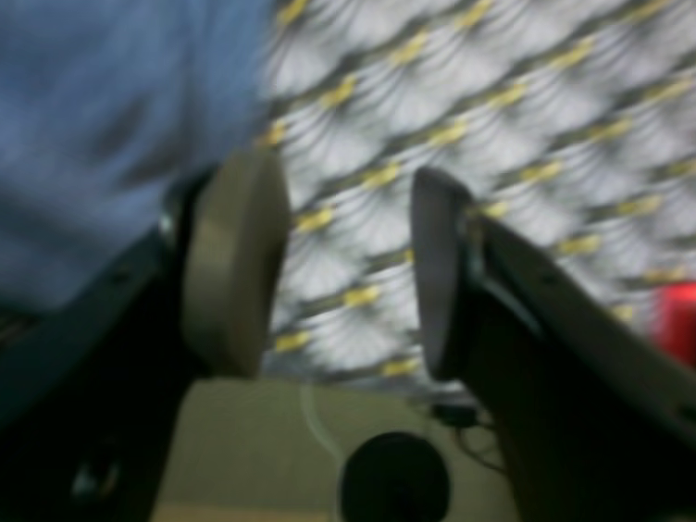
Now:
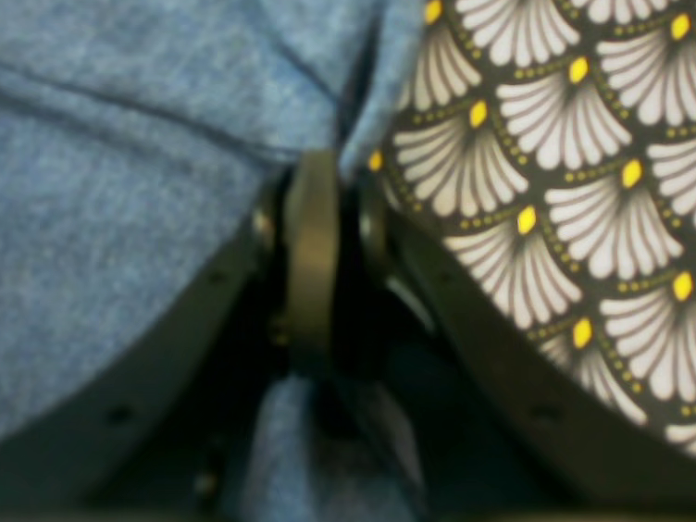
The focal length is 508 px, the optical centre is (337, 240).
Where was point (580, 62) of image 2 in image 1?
out of view
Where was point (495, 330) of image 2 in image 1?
on the gripper
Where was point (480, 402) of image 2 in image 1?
on the gripper
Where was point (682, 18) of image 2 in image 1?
out of view
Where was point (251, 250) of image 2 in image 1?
on the gripper
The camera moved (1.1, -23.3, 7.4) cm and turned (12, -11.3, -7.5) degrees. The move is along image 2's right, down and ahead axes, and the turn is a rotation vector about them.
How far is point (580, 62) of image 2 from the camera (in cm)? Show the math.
In image 1: out of view, so can't triangulate
Depth ≈ 12.7 cm
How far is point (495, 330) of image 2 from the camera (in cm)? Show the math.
In image 1: it moves with the camera, so can't triangulate
Depth ≈ 7.1 cm
